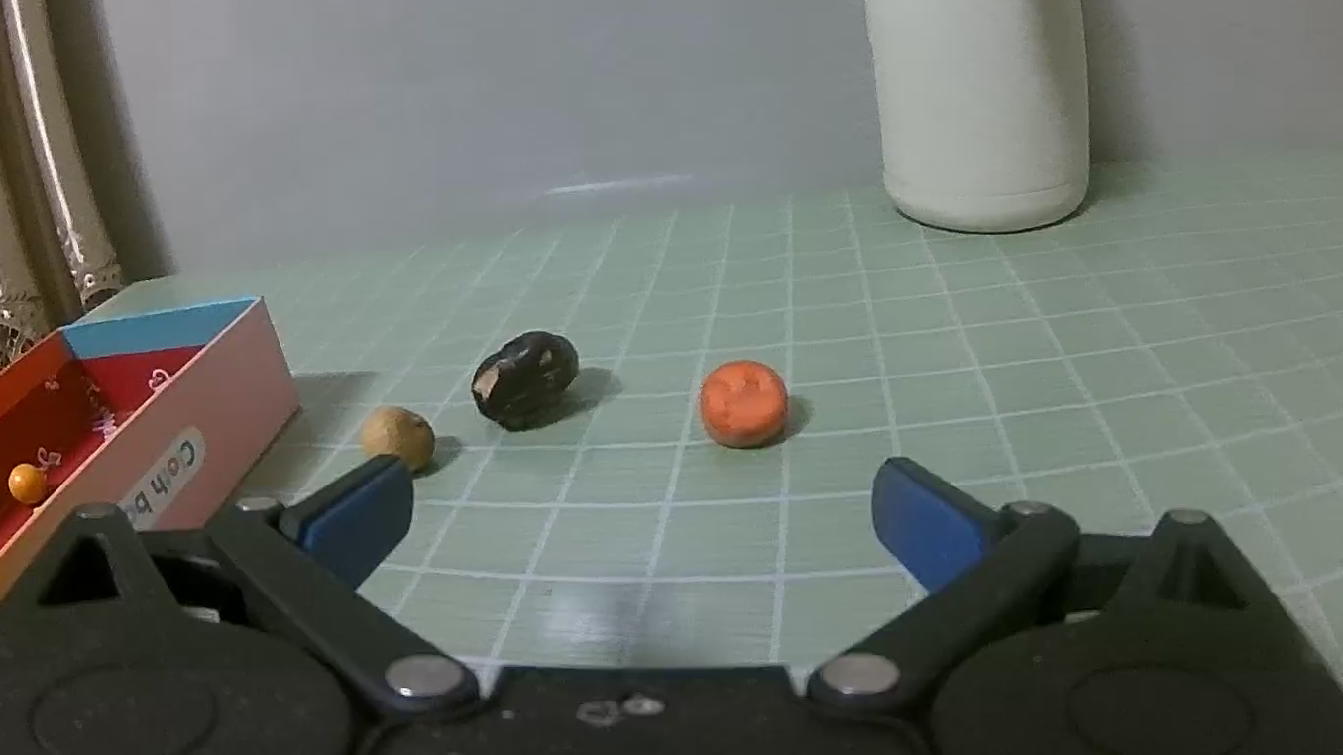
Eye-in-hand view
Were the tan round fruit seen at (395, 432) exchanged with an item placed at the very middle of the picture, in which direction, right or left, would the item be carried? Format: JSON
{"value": "left"}

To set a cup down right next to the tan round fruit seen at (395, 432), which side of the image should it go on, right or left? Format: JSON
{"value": "left"}

